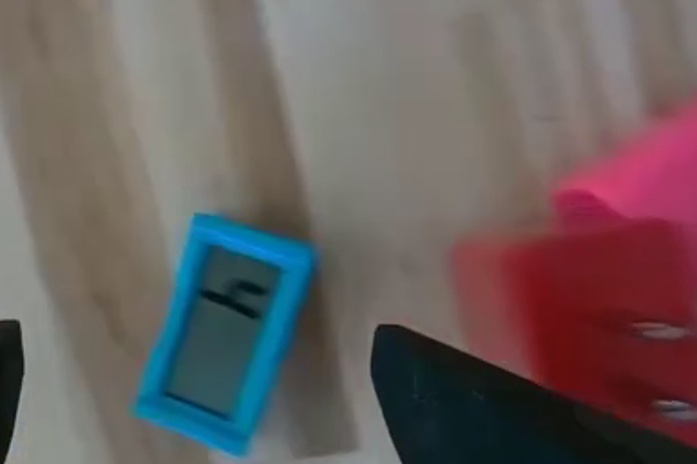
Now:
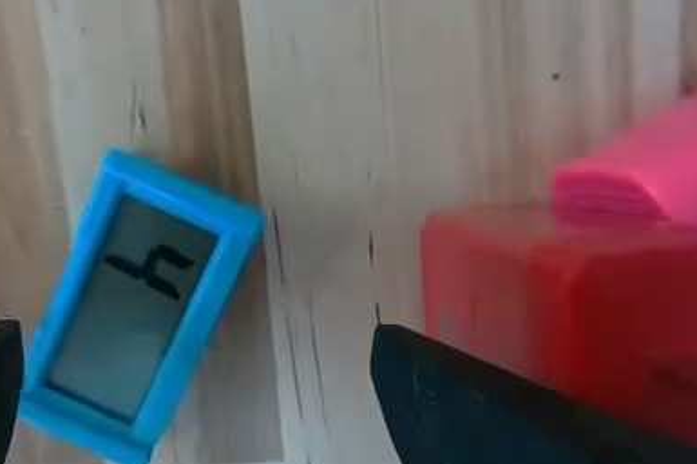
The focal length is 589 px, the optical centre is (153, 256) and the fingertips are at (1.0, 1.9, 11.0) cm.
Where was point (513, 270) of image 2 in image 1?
[504, 269]
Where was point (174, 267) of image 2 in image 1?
[251, 295]
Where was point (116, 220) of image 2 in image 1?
[205, 264]
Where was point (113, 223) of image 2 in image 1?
[203, 267]
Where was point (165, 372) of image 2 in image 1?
[252, 377]
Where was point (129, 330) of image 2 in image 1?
[222, 346]
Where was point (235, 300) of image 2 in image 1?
[302, 318]
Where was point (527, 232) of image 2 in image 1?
[517, 241]
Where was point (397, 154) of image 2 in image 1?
[422, 192]
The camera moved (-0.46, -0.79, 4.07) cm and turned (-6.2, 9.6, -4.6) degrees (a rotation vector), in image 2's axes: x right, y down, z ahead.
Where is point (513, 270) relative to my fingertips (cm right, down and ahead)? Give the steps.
In image 1: (504, 269)
Lens distortion: small
Corrected for the turn = (504, 269) rotated by (6.2, -9.6, 4.6) degrees = (382, 229)
Shift in x = 382 − 513 = -131 px
Pixels from centre = 382 − 153 = 229 px
Depth = (focal length × move right − pixels from centre × move ahead) ÷ shift = (589 × (-0.46) − 229 × 4.07) ÷ (-131) = (-270.94 − 932.03) ÷ (-131) = -1202.97 ÷ (-131) = 9.2 cm
Right of the camera = (x − centre x) × depth ÷ focal length = (513 − 153) × 9.2 ÷ 589 = 5.6 cm
Down from the camera = (y − centre y) × depth ÷ focal length = (270 − 256) × 9.2 ÷ 589 = 0.2 cm
From the fingertips = (right, down, depth) − fingertips = (5.6, 0.2, 9.2) − (1.0, 1.9, 11.0) = (4.6, -1.7, -1.8) cm
Would closing now pinch that exact spot? no
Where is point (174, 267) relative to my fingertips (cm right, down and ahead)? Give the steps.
In image 1: (251, 295)
Lens distortion: small
Corrected for the turn = (251, 295) rotated by (6.2, -9.6, 4.6) degrees = (151, 235)
Shift in y = 235 − 267 = -32 px
Pixels from centre = 235 − 256 = -21 px
Depth = (focal length × move down − pixels from centre × move ahead) ÷ shift = (589 × (-0.79) − (-21) × 4.07) ÷ (-32) = (-465.31 − (-85.47)) ÷ (-32) = -379.84 ÷ (-32) = 11.9 cm
Right of the camera = (x − centre x) × depth ÷ focal length = (174 − 153) × 11.9 ÷ 589 = 0.4 cm
Down from the camera = (y − centre y) × depth ÷ focal length = (267 − 256) × 11.9 ÷ 589 = 0.2 cm
From the fingertips = (right, down, depth) − fingertips = (0.4, 0.2, 11.9) − (1.0, 1.9, 11.0) = (-0.6, -1.7, 0.9) cm
Would closing now pinch that exact spot? maybe
